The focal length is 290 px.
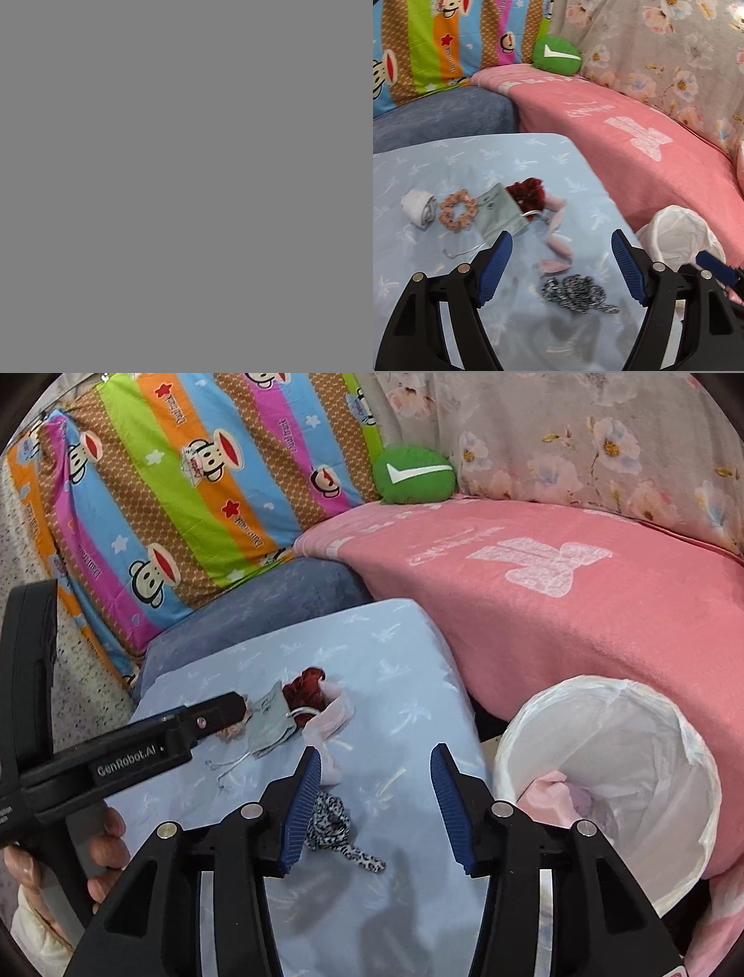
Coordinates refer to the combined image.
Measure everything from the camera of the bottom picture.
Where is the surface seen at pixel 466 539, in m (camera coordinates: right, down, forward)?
(0.209, -0.301, 0.583)

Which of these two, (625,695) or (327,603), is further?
(327,603)

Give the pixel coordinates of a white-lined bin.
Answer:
(660, 744)

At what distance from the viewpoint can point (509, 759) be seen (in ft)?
0.74

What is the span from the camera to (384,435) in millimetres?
1010

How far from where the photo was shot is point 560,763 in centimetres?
32.2

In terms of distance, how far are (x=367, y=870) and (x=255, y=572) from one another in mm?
1101

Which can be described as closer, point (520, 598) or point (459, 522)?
point (520, 598)

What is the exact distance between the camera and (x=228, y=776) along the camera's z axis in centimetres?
31.2

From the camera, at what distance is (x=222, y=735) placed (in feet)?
1.21

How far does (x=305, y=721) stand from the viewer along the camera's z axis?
33.8 cm

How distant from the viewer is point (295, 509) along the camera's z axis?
3.228ft

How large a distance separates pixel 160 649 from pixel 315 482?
829 mm

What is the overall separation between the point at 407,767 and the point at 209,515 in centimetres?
102.5

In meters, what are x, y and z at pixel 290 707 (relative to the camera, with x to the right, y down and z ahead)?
(-0.099, 0.039, 0.348)

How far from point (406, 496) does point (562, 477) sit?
0.65m

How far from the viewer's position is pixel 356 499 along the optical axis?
3.633ft

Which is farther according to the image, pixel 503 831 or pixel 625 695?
pixel 625 695
